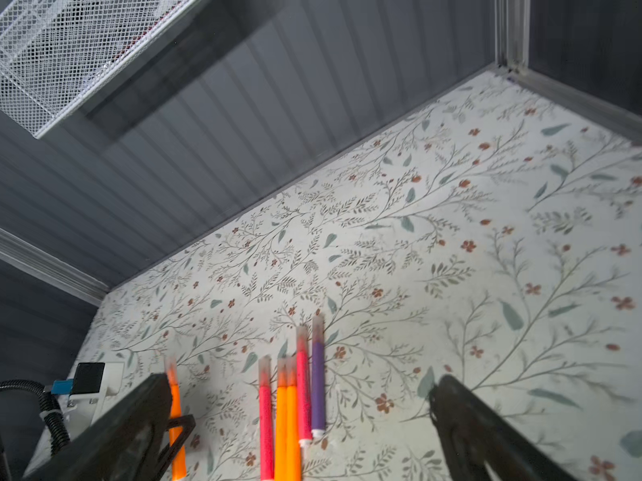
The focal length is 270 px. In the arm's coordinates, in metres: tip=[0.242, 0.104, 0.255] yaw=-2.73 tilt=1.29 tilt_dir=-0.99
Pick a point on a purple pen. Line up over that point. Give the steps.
Purple pen: pixel (317, 349)
Spot straight below the gripper: (431, 470)
Offset right in the picture ≈ -0.103 m
Offset up in the picture ≈ 0.121 m
Picture right, in the arm's axes = (cos(yaw), sin(yaw)) = (cos(-2.73), sin(-2.73)) = (-0.916, -0.400)
Picture up, in the arm's axes = (-sin(yaw), cos(yaw)) = (0.400, -0.916)
Move = offset right × picture right + offset up × picture up = -0.103 × (-0.916, -0.400) + 0.121 × (0.400, -0.916) = (0.143, -0.070) m
Goal = tip + move = (0.242, 0.104) + (0.143, -0.070) = (0.385, 0.034) m
Length of the move = √(0.143² + (-0.070)²) = 0.159 m
Lined up to begin with (within 0.02 m)? 0.159 ≥ 0.02, so no
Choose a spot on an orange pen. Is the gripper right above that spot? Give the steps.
Orange pen: pixel (180, 462)
Spot straight below the gripper: (431, 470)
Offset right in the picture ≈ -0.269 m
Offset up in the picture ≈ 0.017 m
Picture right, in the arm's axes = (cos(yaw), sin(yaw)) = (cos(-2.73), sin(-2.73)) = (-0.916, -0.400)
Picture up, in the arm's axes = (-sin(yaw), cos(yaw)) = (0.400, -0.916)
Move = offset right × picture right + offset up × picture up = -0.269 × (-0.916, -0.400) + 0.017 × (0.400, -0.916) = (0.253, 0.092) m
Goal = tip + move = (0.242, 0.104) + (0.253, 0.092) = (0.495, 0.196) m
Length of the move = √(0.253² + 0.092²) = 0.269 m
Lined up (within 0.02 m)? 0.269 ≥ 0.02, so no
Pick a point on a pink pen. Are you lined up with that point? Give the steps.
Pink pen: pixel (303, 381)
Spot straight below the gripper: (431, 470)
Offset right in the picture ≈ -0.124 m
Offset up in the picture ≈ 0.088 m
Picture right, in the arm's axes = (cos(yaw), sin(yaw)) = (cos(-2.73), sin(-2.73)) = (-0.916, -0.400)
Picture up, in the arm's axes = (-sin(yaw), cos(yaw)) = (0.400, -0.916)
Move = offset right × picture right + offset up × picture up = -0.124 × (-0.916, -0.400) + 0.088 × (0.400, -0.916) = (0.149, -0.031) m
Goal = tip + move = (0.242, 0.104) + (0.149, -0.031) = (0.391, 0.073) m
Length of the move = √(0.149² + (-0.031)²) = 0.152 m
Lined up (within 0.02 m)? 0.152 ≥ 0.02, so no
